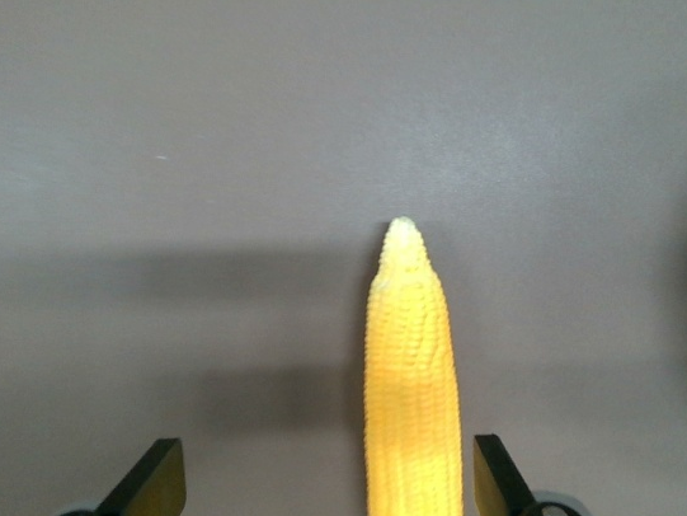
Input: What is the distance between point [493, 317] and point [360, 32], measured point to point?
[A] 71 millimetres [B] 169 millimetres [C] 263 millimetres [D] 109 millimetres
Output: B
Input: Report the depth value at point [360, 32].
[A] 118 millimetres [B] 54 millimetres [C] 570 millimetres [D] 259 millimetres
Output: D
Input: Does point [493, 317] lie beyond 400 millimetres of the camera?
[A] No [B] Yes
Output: A
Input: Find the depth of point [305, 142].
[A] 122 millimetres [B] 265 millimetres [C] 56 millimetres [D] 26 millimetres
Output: B
